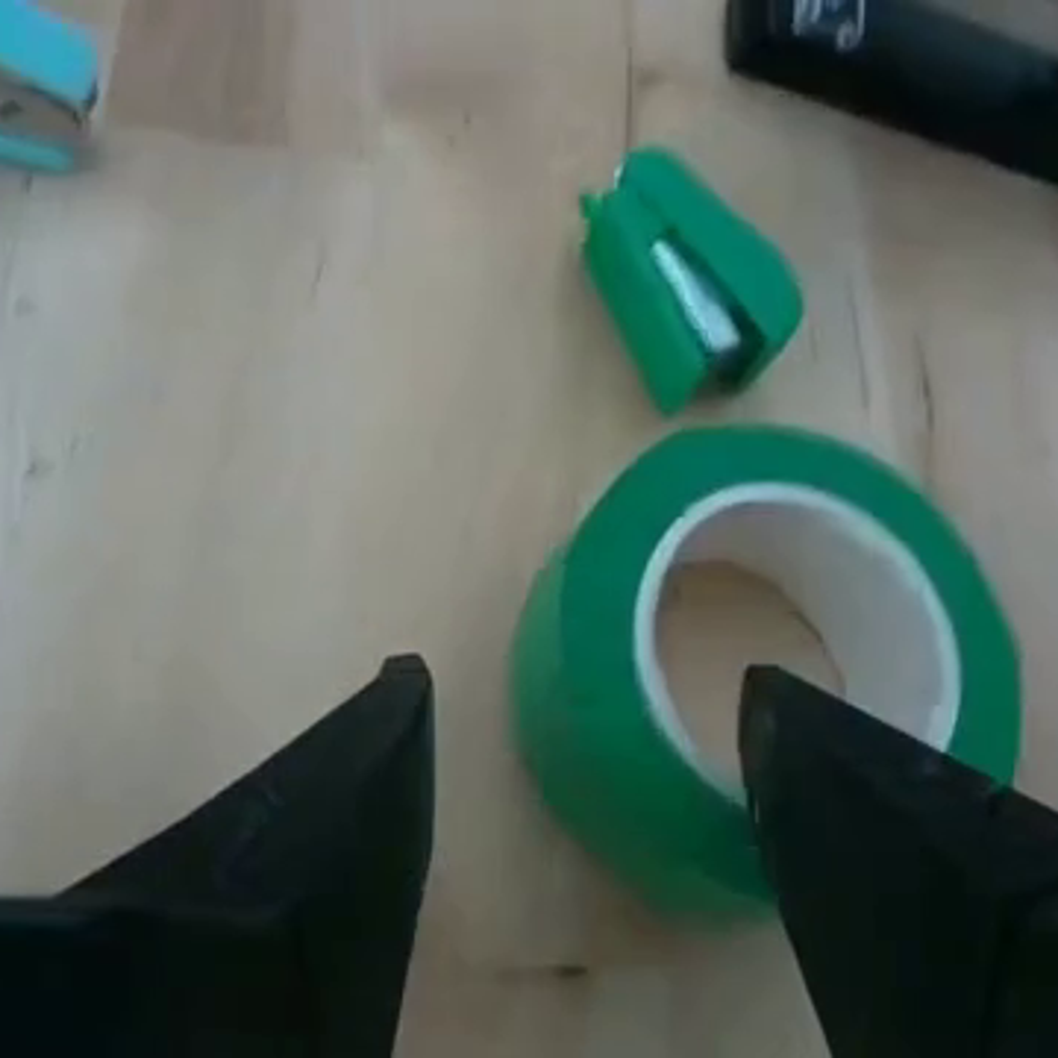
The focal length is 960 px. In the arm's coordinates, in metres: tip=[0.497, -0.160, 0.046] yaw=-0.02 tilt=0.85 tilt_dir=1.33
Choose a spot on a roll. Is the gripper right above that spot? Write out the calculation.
Roll: at (762, 498)
Going straight down, the gripper lands at: (590, 710)
Offset right in the image ≈ 0.025 m
Offset up in the image ≈ 0.031 m
Image right, in the arm's axes = (cos(yaw), sin(yaw)) = (cos(-0.02), sin(-0.02)) = (1.000, -0.020)
Image up, in the arm's axes = (-sin(yaw), cos(yaw)) = (0.020, 1.000)
Move = offset right × image right + offset up × image up = 0.025 × (1.000, -0.020) + 0.031 × (0.020, 1.000) = (0.026, 0.030) m
Goal = tip + move = (0.497, -0.160) + (0.026, 0.030) = (0.523, -0.130) m
Distance to move = √(0.026² + 0.030²) = 0.040 m
Lined up (within 0.02 m)? 0.040 ≥ 0.02, so no
